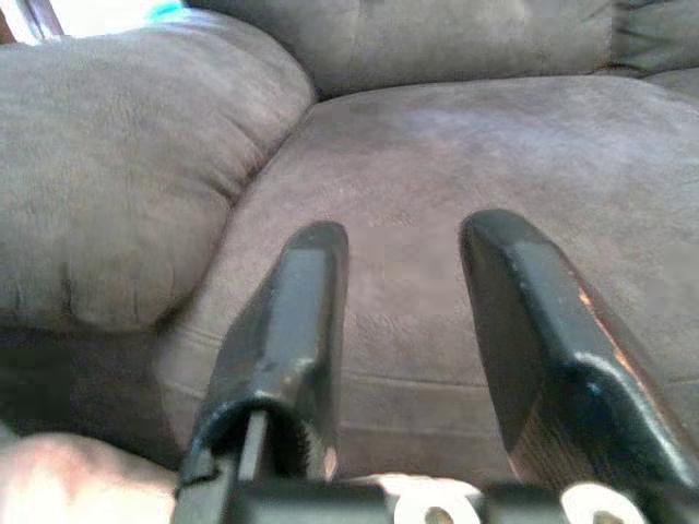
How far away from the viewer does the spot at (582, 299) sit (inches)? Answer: Looks like 2.5 in.
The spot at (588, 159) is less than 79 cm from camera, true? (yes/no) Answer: Yes
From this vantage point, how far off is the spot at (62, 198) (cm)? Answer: 25.4 cm.
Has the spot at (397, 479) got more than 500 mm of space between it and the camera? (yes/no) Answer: No
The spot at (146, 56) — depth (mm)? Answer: 407 mm.
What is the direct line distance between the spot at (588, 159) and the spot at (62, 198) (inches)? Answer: They're about 14.9 in apart.
